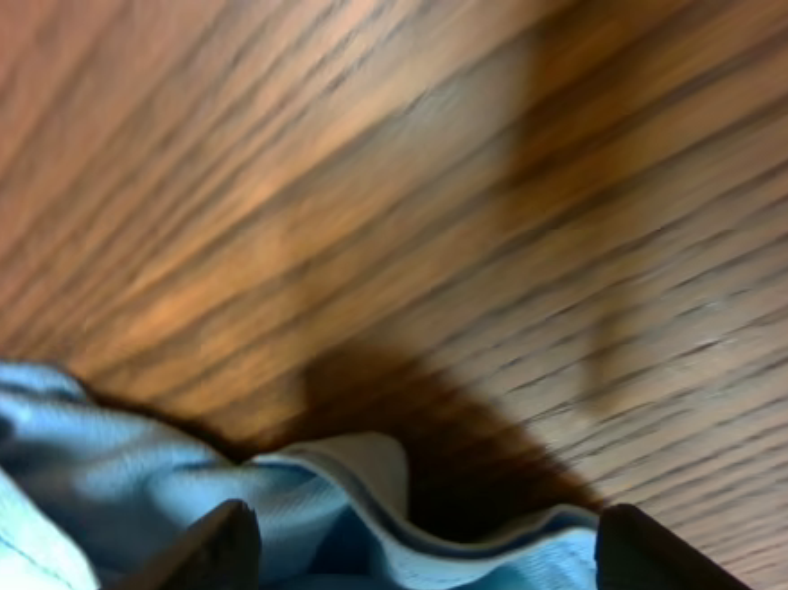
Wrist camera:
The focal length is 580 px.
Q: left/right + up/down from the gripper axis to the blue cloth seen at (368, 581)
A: 0.011 metres left and 0.026 metres down
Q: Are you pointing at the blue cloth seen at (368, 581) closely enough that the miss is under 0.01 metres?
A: No
